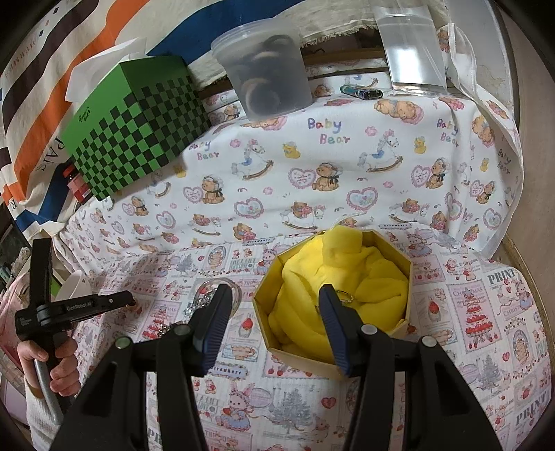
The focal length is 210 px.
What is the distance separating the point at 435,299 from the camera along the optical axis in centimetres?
14.6

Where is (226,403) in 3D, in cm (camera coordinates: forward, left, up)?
(13.0, 4.1, -14.0)

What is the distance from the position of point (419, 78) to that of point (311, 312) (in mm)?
273

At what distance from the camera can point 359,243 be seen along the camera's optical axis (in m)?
0.172

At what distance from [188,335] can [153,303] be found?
224mm

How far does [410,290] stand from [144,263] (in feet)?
1.268

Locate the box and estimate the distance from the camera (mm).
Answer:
(360,329), 75 mm

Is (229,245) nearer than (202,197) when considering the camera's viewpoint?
No

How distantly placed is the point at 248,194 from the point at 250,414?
0.220 meters

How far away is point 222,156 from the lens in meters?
0.209

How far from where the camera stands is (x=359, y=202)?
0.738 feet

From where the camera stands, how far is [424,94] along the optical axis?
5.55 inches

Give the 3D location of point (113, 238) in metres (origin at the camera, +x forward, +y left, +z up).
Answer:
(0.336, 0.328, -0.008)

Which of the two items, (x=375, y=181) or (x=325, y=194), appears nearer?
(x=375, y=181)

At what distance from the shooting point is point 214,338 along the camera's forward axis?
0.079 m

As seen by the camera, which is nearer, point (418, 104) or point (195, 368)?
point (195, 368)

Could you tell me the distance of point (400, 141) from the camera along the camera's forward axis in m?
0.161

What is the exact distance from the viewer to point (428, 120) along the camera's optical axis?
0.140 metres
